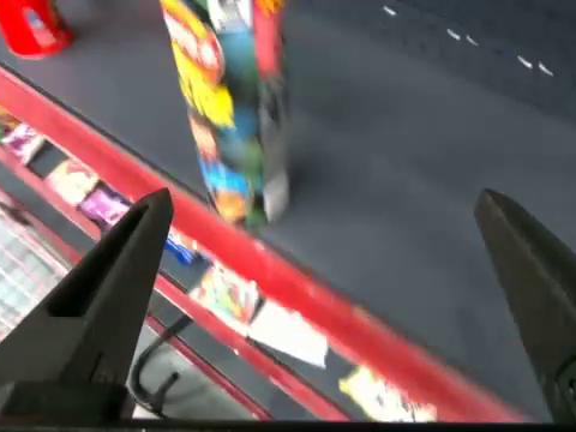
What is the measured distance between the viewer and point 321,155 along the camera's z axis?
0.369 m

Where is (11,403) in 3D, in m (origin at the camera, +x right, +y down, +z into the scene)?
(-0.043, 0.029, 0.062)

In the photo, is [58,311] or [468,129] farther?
[468,129]

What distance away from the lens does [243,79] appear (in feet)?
0.640

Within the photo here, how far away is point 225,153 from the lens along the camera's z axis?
240 millimetres

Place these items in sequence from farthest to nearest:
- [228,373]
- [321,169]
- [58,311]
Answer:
[228,373], [321,169], [58,311]

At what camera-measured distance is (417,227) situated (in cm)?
32.6

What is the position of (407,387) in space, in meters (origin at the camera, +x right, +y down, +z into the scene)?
(0.086, 0.122, 0.283)

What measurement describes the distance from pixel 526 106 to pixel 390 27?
17.2cm

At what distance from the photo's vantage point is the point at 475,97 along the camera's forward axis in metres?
0.421

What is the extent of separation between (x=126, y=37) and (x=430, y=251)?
420mm

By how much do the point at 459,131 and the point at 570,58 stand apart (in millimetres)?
116

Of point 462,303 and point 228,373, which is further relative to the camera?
point 228,373

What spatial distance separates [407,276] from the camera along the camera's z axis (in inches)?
11.83

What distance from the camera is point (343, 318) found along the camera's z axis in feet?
0.952

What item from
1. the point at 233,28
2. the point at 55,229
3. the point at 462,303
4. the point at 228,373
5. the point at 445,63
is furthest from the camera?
the point at 55,229

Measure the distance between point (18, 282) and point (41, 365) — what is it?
1476 millimetres

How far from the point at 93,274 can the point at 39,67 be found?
452 mm

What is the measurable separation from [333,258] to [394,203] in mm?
78

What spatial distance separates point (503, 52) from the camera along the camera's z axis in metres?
0.399

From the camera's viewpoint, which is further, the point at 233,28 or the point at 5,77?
the point at 5,77

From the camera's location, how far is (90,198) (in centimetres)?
84.6

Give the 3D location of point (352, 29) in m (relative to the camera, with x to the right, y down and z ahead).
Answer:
(0.079, -0.228, 0.486)
